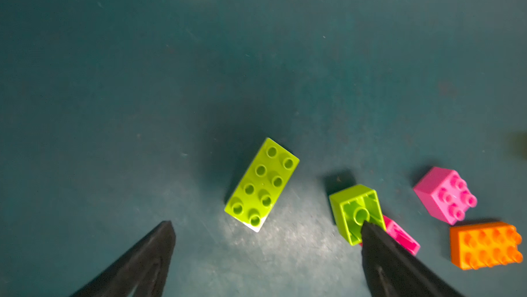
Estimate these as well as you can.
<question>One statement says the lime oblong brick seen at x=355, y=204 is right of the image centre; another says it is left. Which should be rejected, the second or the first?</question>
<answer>the second</answer>
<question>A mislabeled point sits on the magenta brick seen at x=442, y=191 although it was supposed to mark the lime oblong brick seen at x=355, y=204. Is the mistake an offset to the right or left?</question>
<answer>right</answer>
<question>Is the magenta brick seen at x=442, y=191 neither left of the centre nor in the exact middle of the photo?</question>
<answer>yes</answer>
